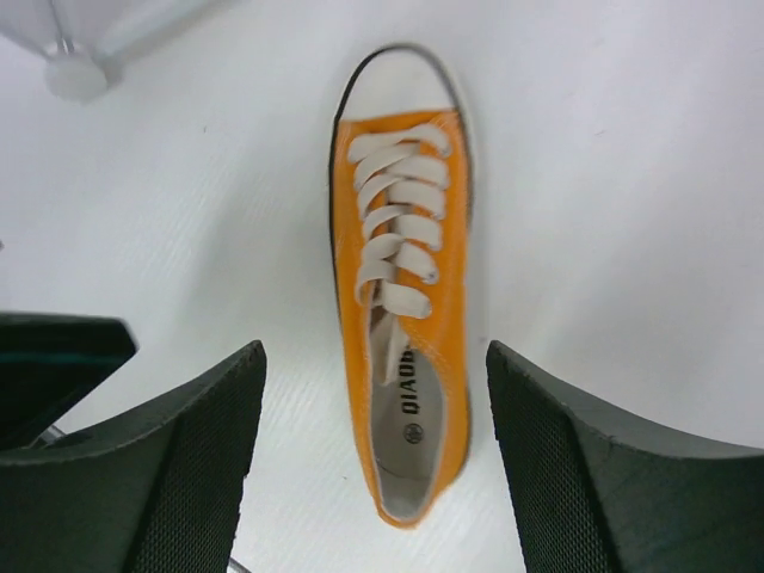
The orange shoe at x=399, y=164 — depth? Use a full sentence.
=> The distance between the lens and the orange shoe at x=399, y=164 is 231mm.
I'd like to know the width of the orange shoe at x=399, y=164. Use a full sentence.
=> The real-world width of the orange shoe at x=399, y=164 is close to 64mm.
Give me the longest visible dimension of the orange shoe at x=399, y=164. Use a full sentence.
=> The estimate for the length of the orange shoe at x=399, y=164 is 265mm.
